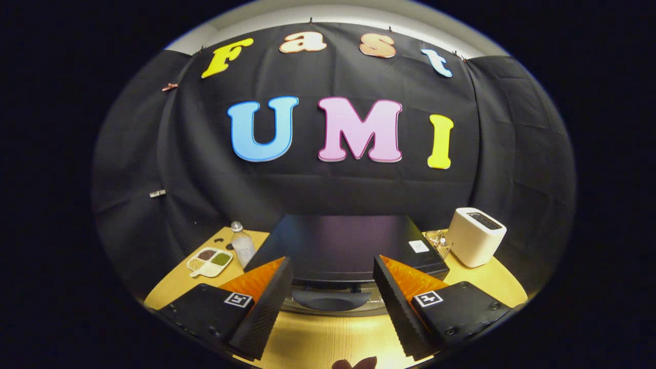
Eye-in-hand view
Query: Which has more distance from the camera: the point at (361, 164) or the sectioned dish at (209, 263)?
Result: the point at (361, 164)
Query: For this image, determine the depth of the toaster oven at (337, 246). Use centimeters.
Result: 26.2 centimetres
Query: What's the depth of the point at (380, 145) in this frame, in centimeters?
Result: 67.0 centimetres
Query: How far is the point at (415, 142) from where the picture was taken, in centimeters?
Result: 66.9 centimetres
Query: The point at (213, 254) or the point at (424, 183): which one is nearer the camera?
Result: the point at (213, 254)
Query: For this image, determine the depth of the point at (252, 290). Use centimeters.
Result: 8.0 centimetres
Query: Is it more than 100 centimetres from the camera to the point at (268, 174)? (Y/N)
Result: N
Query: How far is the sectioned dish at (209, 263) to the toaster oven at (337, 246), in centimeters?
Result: 43.8 centimetres
